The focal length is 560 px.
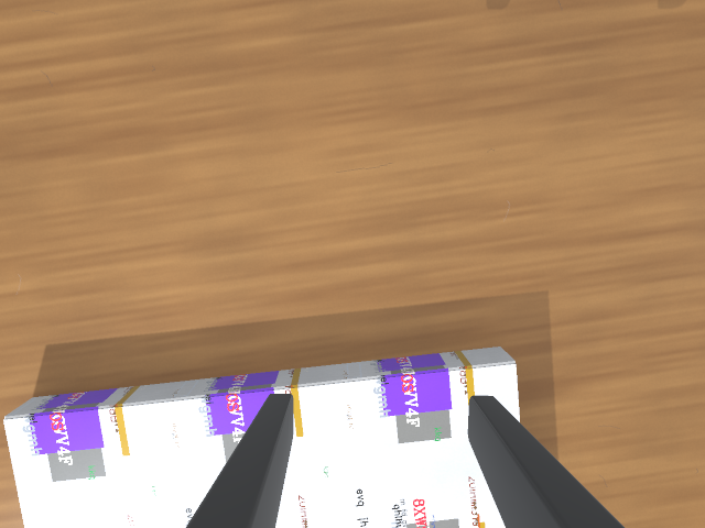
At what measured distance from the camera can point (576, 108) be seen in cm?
24.6

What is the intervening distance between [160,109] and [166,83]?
0.011 metres

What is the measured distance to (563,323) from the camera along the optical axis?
10.20 inches

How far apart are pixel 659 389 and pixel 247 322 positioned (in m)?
0.194

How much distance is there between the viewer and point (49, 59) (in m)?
0.239

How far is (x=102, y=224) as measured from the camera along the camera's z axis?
9.77 inches

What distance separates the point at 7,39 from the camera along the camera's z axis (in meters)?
0.237

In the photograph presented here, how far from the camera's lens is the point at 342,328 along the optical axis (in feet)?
0.843

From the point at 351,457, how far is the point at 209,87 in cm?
16.9

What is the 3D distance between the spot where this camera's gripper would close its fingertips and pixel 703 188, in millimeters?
191

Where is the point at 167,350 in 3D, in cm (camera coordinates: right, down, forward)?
(-8.4, 3.9, 25.6)

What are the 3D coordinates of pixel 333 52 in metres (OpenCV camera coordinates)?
(-0.008, -0.091, 0.241)

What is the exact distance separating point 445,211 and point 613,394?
11.7cm

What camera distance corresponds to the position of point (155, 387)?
9.95 inches

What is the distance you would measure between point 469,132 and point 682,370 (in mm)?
149

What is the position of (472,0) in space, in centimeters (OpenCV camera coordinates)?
(5.1, -11.2, 23.9)

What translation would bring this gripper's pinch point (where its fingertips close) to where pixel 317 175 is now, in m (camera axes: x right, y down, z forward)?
(-0.023, -0.082, 0.088)

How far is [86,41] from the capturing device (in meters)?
0.238

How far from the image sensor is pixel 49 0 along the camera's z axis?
0.236 meters

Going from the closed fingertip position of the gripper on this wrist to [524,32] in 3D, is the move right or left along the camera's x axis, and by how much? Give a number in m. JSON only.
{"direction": "right", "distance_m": 0.066}

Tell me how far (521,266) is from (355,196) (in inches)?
3.21
